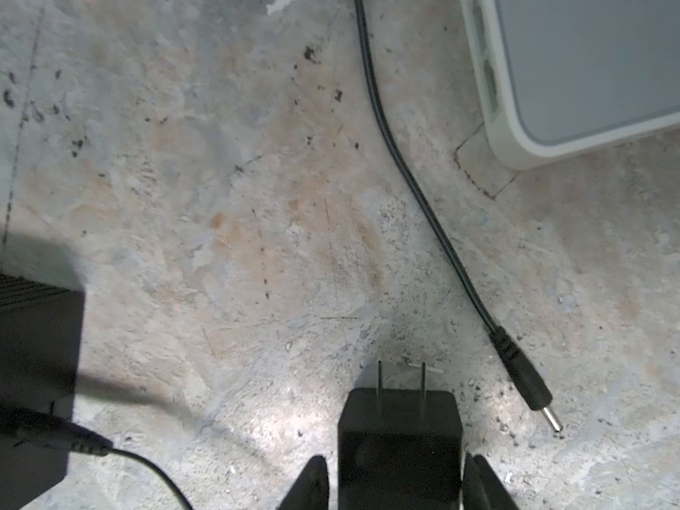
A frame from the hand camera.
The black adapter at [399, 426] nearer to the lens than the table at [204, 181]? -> yes
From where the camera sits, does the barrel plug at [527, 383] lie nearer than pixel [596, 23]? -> no
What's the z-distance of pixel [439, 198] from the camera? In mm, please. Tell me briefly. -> Looking through the camera, pixel [439, 198] is about 109 millimeters away.
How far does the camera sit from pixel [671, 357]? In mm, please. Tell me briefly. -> The camera is separated from pixel [671, 357] by 97 millimeters.
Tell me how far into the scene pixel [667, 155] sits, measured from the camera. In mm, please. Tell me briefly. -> Relative to the camera, pixel [667, 155] sits at a depth of 94 millimeters.
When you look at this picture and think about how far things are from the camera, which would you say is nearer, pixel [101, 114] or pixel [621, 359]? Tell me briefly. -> Of pixel [101, 114] and pixel [621, 359], the shallower in depth is pixel [621, 359].
